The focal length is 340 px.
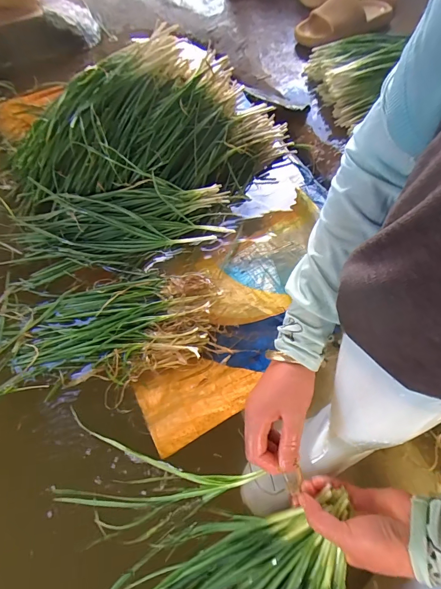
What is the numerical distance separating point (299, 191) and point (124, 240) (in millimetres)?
342

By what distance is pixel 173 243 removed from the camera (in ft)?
2.028

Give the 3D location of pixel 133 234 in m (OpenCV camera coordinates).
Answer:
(-0.154, -0.107, 0.623)

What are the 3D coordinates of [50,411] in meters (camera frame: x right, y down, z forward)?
(-0.266, 0.184, 0.545)

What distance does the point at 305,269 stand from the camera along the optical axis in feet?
1.218

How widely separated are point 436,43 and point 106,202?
539 millimetres

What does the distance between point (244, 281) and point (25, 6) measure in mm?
1004

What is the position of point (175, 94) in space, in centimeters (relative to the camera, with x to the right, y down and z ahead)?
(-8.2, -37.0, 65.9)

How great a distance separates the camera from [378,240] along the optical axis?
0.701 ft

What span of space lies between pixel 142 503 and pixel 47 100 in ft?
3.140

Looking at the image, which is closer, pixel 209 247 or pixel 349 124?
pixel 209 247

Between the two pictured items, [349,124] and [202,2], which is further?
[202,2]

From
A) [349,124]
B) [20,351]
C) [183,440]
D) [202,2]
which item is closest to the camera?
[183,440]

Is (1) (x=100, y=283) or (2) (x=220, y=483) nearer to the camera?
(2) (x=220, y=483)

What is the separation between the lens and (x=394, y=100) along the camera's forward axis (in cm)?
25.6

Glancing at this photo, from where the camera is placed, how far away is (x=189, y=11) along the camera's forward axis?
107.8cm

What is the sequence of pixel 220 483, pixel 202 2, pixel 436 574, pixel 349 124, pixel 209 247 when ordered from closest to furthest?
pixel 436 574, pixel 220 483, pixel 209 247, pixel 349 124, pixel 202 2

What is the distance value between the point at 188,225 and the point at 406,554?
0.530 m

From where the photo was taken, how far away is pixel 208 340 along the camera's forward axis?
52.5 cm

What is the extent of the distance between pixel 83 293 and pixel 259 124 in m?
0.473

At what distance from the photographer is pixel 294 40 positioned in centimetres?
89.8

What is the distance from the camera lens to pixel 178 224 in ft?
2.040

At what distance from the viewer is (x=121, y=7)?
112.0cm
